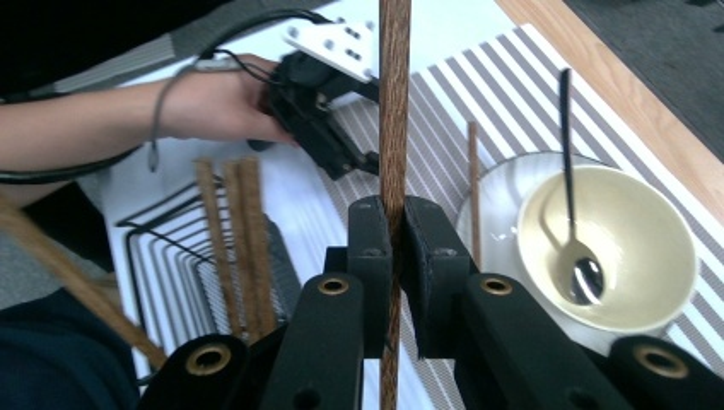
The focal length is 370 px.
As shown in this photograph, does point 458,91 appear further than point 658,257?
Yes

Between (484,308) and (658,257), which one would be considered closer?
(484,308)

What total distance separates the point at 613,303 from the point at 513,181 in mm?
127

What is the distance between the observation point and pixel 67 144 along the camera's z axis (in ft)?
0.994

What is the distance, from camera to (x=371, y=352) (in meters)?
0.078

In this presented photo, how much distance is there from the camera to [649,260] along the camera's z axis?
0.282 meters

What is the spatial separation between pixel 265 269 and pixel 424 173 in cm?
24.3

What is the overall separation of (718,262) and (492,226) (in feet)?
0.627

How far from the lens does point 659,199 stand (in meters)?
0.268

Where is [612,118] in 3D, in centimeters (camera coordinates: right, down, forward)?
(25.8, -8.8, 37.9)

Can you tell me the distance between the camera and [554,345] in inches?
2.15

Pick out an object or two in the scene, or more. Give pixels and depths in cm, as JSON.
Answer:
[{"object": "dark spoon", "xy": [574, 248], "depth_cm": 29.3}]

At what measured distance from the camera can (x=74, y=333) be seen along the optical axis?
34.1 centimetres

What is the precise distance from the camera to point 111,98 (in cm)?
30.2

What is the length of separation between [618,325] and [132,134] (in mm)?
400

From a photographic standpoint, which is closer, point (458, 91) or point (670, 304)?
point (670, 304)

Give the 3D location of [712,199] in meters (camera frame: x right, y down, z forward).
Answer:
(0.341, -0.006, 0.358)

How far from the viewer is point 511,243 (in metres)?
0.331
